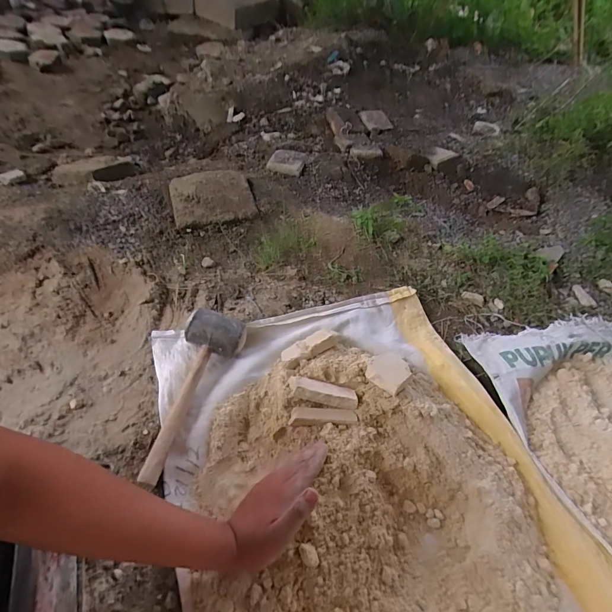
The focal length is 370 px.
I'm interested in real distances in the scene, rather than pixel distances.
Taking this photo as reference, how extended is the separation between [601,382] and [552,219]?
575mm

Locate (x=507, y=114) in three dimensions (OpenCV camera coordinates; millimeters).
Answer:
(950, -900, 1744)

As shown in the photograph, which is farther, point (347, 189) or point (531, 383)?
point (347, 189)

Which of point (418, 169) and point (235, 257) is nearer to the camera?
point (235, 257)

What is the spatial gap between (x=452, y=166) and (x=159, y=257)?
3.325ft

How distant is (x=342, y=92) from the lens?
174.7 cm

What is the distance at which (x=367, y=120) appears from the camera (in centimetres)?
144.7

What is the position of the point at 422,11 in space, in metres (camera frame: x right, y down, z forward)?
(0.707, -1.786, 2.248)

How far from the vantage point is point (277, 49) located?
1.896 m

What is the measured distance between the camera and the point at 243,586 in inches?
17.64

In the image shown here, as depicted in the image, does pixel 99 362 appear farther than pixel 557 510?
Yes

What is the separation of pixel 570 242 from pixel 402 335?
0.650 meters

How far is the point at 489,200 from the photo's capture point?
1164 millimetres

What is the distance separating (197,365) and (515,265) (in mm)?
779

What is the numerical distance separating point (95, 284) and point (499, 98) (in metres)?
2.000

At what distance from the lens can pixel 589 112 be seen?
48.53 inches

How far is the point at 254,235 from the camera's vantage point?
902 mm

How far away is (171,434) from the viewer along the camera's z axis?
21.58 inches

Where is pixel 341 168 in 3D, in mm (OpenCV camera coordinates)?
(110, -419, 1131)

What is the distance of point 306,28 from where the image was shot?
2.134 meters

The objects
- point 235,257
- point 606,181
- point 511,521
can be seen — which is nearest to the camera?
point 511,521

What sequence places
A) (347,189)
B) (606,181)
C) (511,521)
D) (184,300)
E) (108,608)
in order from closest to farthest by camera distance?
(108,608)
(511,521)
(184,300)
(347,189)
(606,181)

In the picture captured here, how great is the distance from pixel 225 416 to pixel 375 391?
0.239 meters
